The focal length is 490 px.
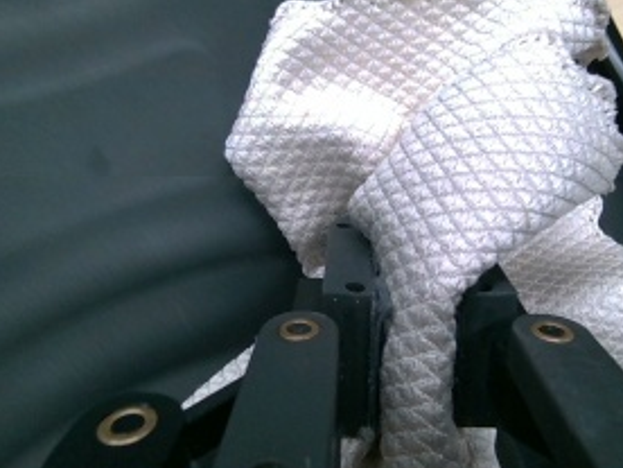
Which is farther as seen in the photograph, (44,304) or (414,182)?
(44,304)

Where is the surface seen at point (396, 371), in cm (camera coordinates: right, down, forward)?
(1.5, 2.4, 8.5)

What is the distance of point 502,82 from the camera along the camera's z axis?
89 millimetres

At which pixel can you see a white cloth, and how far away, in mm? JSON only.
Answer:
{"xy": [443, 130], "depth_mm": 90}

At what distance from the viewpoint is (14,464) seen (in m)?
0.173

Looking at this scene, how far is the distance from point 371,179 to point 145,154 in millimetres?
132

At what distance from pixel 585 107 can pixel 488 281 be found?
0.040m

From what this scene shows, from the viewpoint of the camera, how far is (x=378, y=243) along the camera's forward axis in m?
0.096

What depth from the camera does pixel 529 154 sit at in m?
0.085

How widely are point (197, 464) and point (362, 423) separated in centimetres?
2.9

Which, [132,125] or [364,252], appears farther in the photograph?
[132,125]

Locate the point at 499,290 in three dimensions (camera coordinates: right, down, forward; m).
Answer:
(0.031, 0.009, 0.079)

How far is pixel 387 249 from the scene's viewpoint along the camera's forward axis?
9.3cm

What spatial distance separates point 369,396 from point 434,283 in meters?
0.022

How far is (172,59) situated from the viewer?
0.213 m

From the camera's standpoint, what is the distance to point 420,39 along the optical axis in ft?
0.400

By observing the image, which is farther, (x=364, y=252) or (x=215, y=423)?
(x=364, y=252)

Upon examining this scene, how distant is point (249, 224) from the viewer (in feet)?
0.628
